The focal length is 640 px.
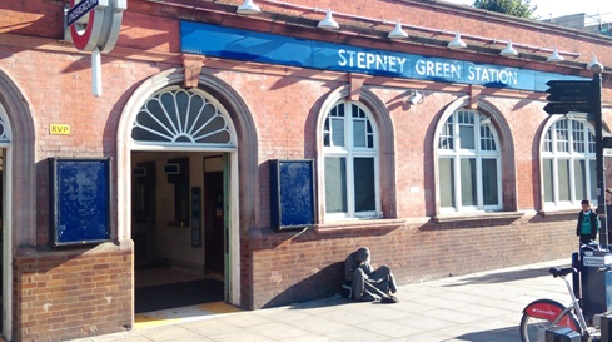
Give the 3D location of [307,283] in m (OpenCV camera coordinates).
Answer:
(0.02, 1.91, 10.93)

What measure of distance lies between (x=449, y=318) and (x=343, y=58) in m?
4.97

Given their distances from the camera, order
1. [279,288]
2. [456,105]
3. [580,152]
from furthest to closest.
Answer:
[580,152]
[456,105]
[279,288]

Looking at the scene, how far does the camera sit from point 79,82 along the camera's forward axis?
29.1 feet

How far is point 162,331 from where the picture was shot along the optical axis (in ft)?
29.5

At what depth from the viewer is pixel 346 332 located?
8721mm

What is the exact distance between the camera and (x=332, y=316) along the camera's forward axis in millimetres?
9786

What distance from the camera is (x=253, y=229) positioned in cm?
1037

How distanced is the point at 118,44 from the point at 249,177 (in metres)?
2.87

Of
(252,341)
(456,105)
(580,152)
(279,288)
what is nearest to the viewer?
(252,341)

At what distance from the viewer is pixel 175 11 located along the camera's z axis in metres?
9.69

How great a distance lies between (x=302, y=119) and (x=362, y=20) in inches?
97.6

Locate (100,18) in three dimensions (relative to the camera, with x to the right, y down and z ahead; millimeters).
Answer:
(-2310, -1719, 7240)

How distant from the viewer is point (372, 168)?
40.5 feet

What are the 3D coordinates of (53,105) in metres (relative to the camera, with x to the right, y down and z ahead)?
(-3.39, -0.87, 8.64)

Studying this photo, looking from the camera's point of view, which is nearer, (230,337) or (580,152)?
(230,337)

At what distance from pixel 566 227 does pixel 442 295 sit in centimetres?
580

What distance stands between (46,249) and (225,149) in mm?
3170

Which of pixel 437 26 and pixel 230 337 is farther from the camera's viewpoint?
pixel 437 26

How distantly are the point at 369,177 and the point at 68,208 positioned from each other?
5761 millimetres

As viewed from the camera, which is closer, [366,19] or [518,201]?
[366,19]

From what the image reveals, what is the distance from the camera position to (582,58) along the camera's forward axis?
16.5 m

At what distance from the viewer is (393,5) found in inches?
501
